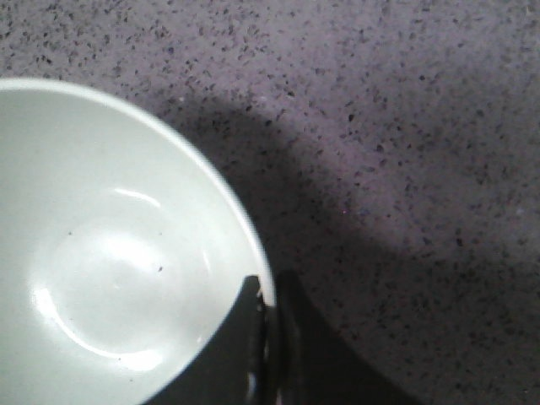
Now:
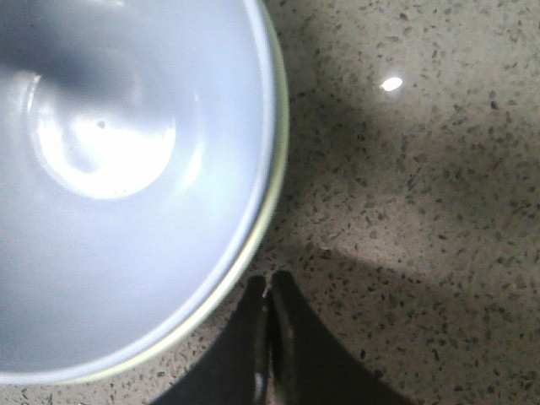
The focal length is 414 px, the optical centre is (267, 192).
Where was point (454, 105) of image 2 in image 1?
[423, 240]
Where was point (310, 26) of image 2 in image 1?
[293, 150]
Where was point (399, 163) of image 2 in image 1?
[372, 289]
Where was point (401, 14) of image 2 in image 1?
[377, 148]
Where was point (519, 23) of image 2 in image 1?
[485, 167]
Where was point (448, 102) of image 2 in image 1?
[418, 236]
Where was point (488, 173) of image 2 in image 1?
[451, 306]
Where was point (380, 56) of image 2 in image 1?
[357, 186]
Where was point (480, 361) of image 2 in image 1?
out of view
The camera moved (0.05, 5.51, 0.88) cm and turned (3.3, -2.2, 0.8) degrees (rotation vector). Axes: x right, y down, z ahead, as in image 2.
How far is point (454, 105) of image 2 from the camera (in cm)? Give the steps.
Same point in image 1: (423, 240)
Lens distortion: small
Without the rotation = (423, 240) rotated by (-3.3, 2.2, -0.8) degrees = (444, 263)
Disparity in y = 263 - 105 = 158 px
Pixels from centre = 263 - 192 = 71 px
Depth = (focal length * move down - pixels from centre * move ahead) / disparity = (414 * 5.51 - 71 * 0.88) / 158 = (2281.14 - 62.48) / 158 = 2218.66 / 158 = 14.0 cm
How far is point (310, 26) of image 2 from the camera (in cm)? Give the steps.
Same point in image 1: (293, 150)
Lens distortion: small
Without the rotation = (293, 150) rotated by (-3.3, 2.2, -0.8) degrees = (308, 173)
Disparity in y = 173 - 26 = 147 px
Pixels from centre = 173 - 192 = -19 px
Depth = (focal length * move down - pixels from centre * move ahead) / disparity = (414 * 5.51 - (-19) * 0.88) / 147 = (2281.14 - (-16.72)) / 147 = 2297.86 / 147 = 15.6 cm
